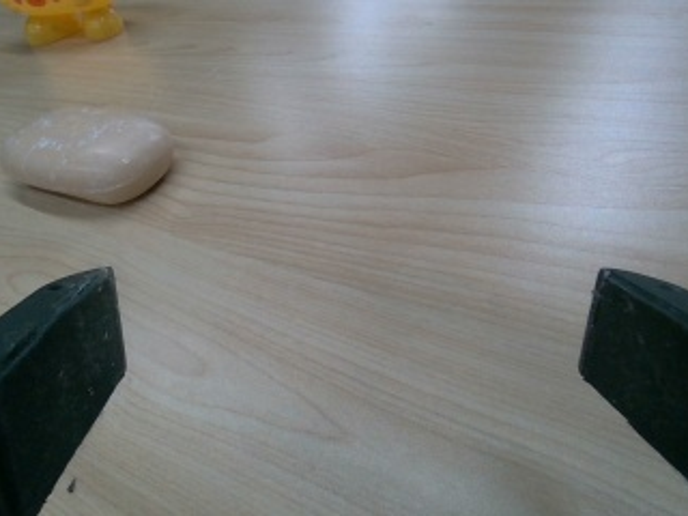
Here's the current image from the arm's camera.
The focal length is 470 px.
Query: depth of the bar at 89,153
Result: The depth is 0.198 metres.
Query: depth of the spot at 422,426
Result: The depth is 0.127 metres.
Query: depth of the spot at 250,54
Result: The depth is 0.325 metres.
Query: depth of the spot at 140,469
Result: The depth is 0.124 metres.
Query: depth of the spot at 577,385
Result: The depth is 0.132 metres.
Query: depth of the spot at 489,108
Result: The depth is 0.240 metres.
